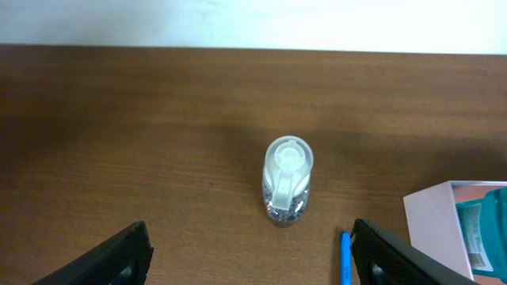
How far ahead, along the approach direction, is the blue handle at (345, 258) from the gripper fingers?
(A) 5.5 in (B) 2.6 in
(A)
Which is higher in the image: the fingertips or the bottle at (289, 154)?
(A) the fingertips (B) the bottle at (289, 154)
(B)
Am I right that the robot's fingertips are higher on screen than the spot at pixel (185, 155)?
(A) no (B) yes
(A)
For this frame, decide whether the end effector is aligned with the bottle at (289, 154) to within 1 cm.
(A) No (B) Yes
(A)
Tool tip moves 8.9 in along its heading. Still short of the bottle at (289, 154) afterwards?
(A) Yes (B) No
(B)
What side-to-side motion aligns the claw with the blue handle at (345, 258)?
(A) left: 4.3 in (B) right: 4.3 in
(B)
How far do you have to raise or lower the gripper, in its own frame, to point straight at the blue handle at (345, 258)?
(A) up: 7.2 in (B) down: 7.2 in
(B)
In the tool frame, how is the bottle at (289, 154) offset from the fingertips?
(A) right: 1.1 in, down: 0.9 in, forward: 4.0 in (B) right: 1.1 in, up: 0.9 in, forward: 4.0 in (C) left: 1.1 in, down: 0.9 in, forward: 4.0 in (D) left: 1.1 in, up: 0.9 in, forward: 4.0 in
(A)
